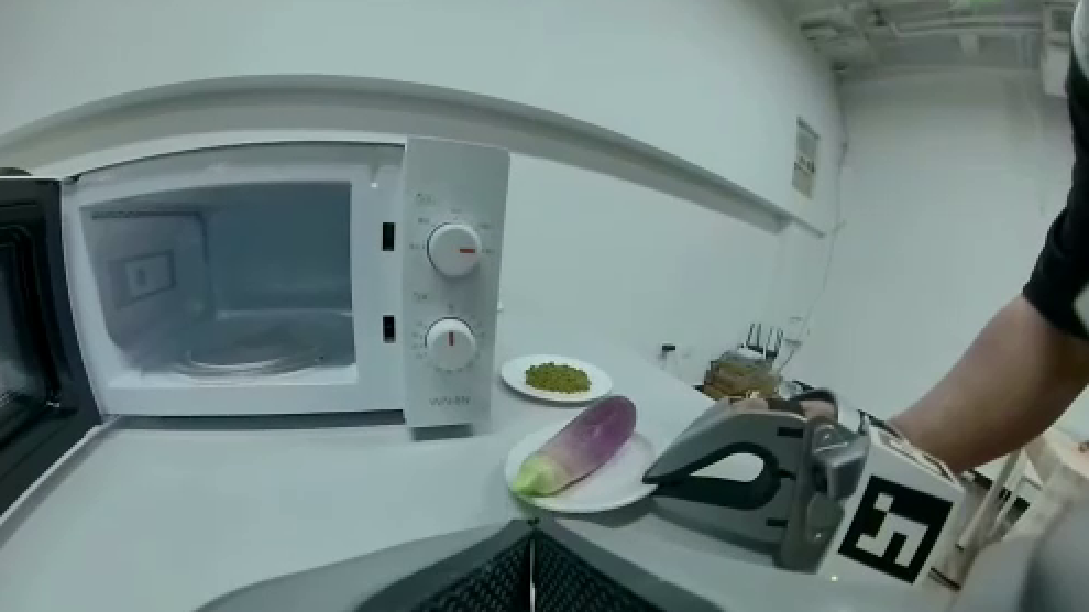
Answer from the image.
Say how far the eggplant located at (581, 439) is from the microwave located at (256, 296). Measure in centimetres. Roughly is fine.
55 centimetres
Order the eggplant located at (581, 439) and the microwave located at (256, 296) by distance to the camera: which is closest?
the eggplant
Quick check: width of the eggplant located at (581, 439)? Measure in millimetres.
41 millimetres
